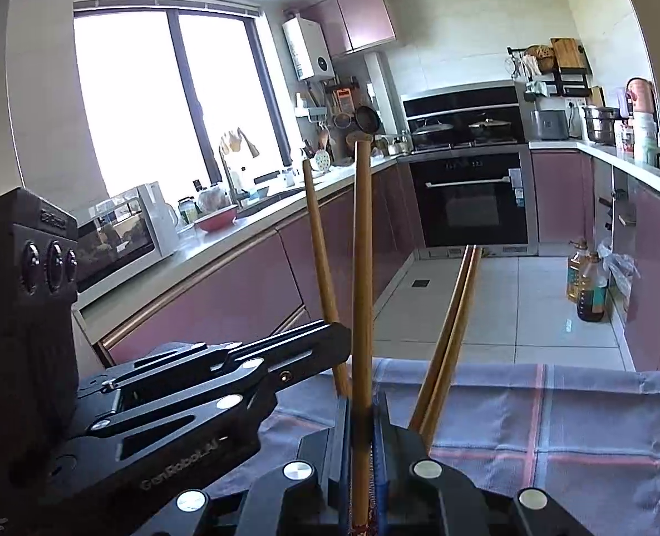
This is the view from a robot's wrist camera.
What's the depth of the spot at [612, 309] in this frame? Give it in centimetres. roughly 121.7 cm
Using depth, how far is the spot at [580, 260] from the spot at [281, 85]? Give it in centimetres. roughly 221.4 cm
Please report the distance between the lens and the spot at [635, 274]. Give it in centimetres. roughly 91.8 cm
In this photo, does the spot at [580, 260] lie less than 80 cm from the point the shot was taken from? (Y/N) N
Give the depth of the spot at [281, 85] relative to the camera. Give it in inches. roughly 87.5 in
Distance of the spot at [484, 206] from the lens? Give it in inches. roughly 83.5 in
